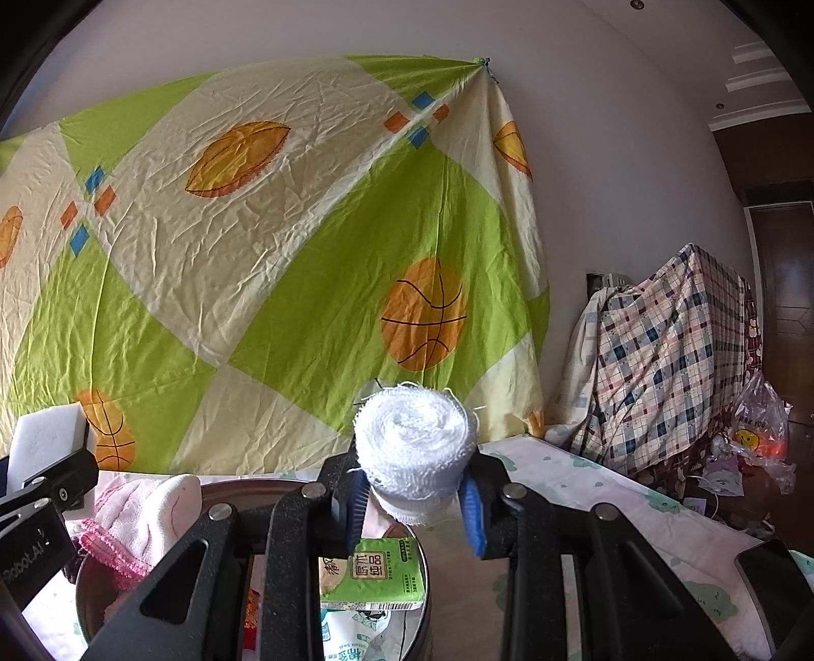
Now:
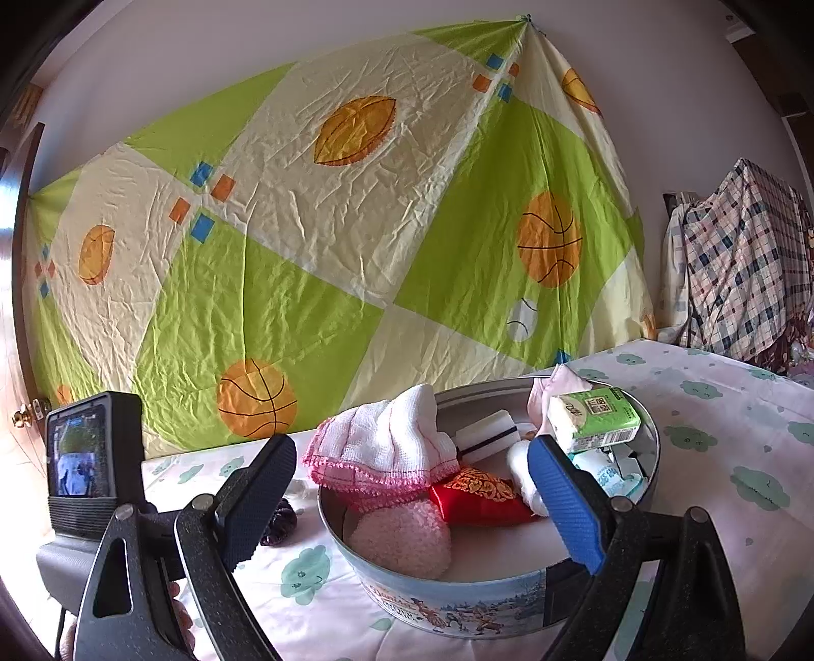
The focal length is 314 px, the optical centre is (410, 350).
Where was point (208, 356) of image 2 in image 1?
[65, 376]
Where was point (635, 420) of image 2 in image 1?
[415, 595]
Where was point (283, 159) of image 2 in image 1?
[160, 180]
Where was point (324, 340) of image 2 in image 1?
[158, 388]
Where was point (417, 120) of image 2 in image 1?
[302, 155]
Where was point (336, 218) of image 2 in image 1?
[186, 257]
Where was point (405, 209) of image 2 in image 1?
[257, 259]
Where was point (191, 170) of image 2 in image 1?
[88, 173]
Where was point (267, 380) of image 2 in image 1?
[109, 415]
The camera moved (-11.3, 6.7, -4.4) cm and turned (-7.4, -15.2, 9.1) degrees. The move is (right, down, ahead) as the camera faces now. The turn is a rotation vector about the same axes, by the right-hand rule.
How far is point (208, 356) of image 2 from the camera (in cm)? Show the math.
In image 1: (65, 376)
Lens distortion: too large to triangulate
Depth by eye ~ 43.2 cm
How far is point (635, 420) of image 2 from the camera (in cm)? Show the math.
In image 1: (415, 595)
Lens distortion: too large to triangulate
Depth by eye ~ 19.6 cm
